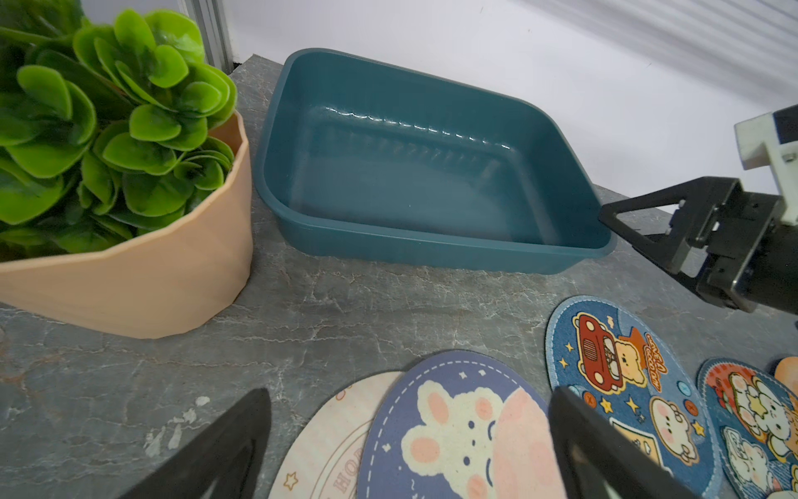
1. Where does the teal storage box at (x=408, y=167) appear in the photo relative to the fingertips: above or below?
above
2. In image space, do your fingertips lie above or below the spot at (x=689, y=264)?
below
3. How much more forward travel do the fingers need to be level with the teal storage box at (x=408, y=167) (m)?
0.306 metres
